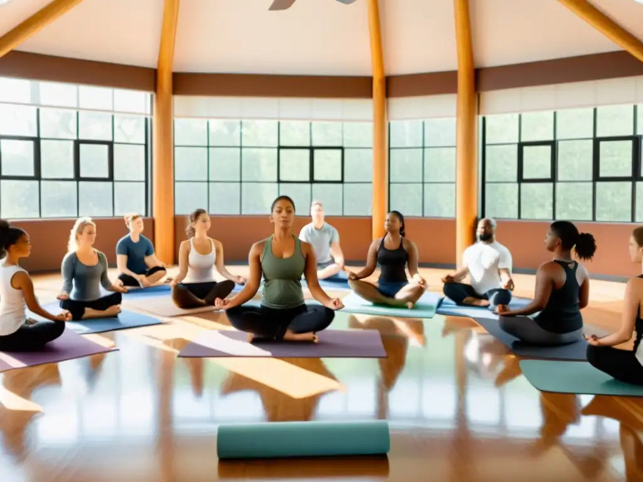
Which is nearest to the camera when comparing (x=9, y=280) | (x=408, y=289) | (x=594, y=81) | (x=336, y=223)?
(x=9, y=280)

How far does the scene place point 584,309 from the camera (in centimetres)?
647

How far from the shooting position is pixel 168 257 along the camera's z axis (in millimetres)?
9898

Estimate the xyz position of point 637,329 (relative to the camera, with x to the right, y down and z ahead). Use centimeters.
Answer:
(170, 47, 369)

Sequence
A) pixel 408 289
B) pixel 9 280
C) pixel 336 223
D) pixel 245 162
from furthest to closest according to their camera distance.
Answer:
pixel 245 162
pixel 336 223
pixel 408 289
pixel 9 280

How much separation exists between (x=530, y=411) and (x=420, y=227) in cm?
658

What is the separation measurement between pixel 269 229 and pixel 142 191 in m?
1.92

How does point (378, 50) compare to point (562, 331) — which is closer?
point (562, 331)

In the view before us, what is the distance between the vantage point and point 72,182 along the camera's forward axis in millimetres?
9297

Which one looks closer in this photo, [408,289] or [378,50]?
[408,289]

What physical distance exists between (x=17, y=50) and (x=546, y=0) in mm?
6360

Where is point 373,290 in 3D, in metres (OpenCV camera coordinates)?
(0.49, 0.47, 6.52)

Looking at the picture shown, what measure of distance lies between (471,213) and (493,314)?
3.34m

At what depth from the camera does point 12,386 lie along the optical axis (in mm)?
3801

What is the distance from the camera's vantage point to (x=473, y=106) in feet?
30.0

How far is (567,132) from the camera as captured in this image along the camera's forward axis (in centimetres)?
900

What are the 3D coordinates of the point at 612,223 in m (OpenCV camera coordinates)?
(3.55, -0.22, 8.38)

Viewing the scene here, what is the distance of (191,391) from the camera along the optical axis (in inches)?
147

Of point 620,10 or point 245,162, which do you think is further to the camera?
point 245,162

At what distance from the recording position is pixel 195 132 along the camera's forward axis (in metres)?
12.5

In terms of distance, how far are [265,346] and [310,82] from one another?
594cm

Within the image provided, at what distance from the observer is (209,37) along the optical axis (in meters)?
9.34

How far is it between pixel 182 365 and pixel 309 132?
6.54 m
